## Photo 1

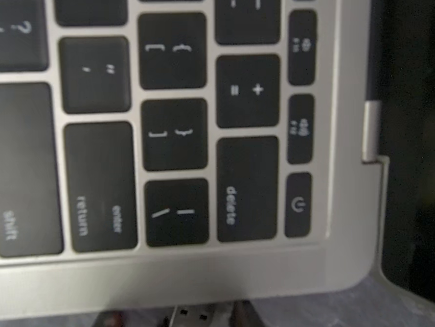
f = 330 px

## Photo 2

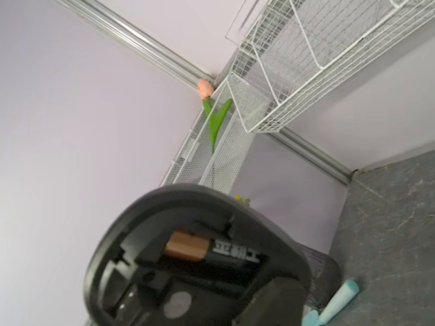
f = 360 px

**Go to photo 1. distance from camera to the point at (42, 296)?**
Approx. 8.2 cm.

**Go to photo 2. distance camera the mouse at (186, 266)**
Approx. 12.2 cm.

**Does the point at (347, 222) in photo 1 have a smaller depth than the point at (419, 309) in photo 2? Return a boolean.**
True

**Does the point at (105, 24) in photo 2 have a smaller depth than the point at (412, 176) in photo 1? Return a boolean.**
False

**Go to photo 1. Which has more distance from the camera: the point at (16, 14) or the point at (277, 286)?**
The point at (277, 286).

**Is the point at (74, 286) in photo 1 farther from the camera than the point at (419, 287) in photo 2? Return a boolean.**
False

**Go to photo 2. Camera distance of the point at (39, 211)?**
Approx. 68.3 cm.

